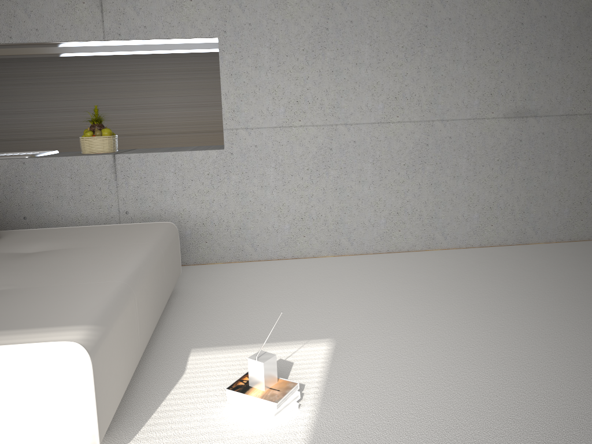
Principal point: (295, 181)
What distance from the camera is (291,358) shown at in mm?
2694

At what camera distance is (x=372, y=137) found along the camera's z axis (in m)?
4.55

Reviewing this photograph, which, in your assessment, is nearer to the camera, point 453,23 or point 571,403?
point 571,403

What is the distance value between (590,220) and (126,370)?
14.4ft

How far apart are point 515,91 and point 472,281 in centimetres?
187

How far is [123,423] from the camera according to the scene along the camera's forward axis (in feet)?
7.12

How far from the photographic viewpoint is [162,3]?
4.27 meters

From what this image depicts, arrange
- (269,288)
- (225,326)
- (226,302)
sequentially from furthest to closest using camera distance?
1. (269,288)
2. (226,302)
3. (225,326)

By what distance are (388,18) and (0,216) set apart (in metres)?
3.75

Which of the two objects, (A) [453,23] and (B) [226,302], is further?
(A) [453,23]

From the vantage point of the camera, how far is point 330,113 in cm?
449

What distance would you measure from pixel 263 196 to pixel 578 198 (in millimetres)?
2943

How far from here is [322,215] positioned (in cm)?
460

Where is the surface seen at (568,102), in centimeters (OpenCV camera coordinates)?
(249, -72, 466)

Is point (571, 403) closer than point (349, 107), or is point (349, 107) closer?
point (571, 403)

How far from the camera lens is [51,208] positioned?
4.39 m

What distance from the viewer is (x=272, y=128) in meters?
4.47

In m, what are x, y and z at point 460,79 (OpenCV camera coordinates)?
(1.47, -0.91, 4.56)

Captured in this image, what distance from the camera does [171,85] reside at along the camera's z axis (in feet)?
27.3

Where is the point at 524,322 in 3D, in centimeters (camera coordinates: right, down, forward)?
(136, 84, 303)

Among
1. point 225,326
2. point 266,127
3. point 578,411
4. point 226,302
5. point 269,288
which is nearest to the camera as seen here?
point 578,411

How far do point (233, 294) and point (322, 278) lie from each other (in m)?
0.73

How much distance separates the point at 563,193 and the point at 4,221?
5.00 meters
